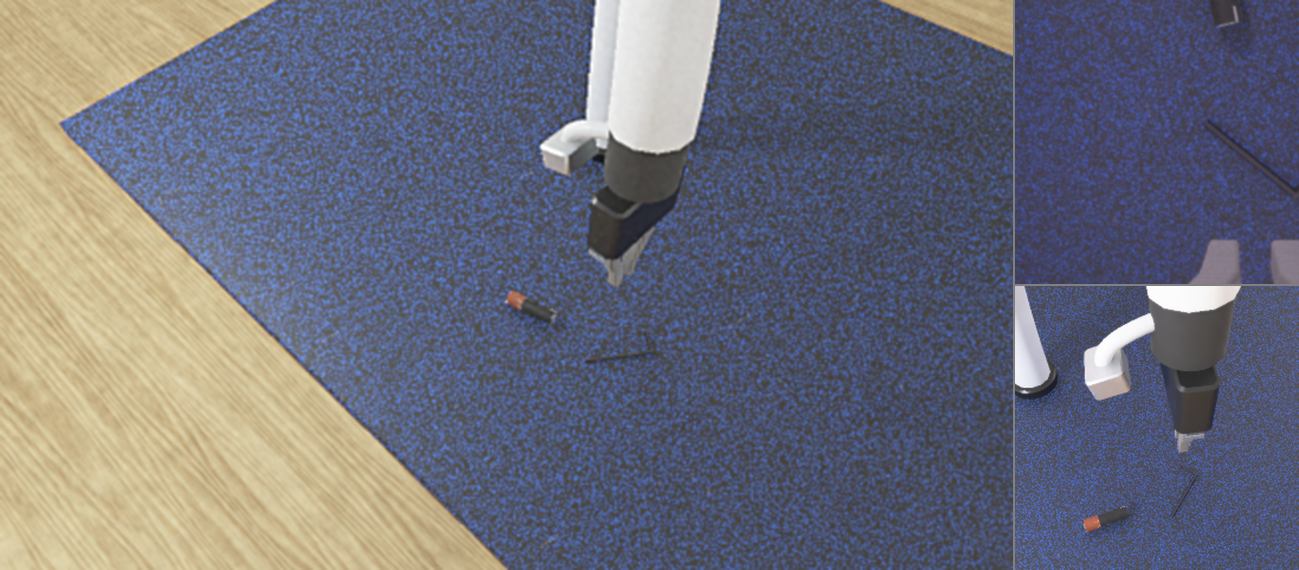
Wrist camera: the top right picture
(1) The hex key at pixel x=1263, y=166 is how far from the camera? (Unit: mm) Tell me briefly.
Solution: Looking through the camera, the hex key at pixel x=1263, y=166 is about 286 mm away.
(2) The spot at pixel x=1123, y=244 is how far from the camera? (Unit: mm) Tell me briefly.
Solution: Looking through the camera, the spot at pixel x=1123, y=244 is about 326 mm away.
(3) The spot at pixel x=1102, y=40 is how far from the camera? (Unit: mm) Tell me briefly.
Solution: Looking through the camera, the spot at pixel x=1102, y=40 is about 292 mm away.
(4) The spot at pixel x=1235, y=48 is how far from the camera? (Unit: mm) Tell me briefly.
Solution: Looking through the camera, the spot at pixel x=1235, y=48 is about 275 mm away.
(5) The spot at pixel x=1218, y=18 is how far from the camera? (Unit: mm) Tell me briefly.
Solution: Looking through the camera, the spot at pixel x=1218, y=18 is about 257 mm away.
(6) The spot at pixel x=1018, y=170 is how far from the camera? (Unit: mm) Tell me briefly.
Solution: Looking through the camera, the spot at pixel x=1018, y=170 is about 326 mm away.
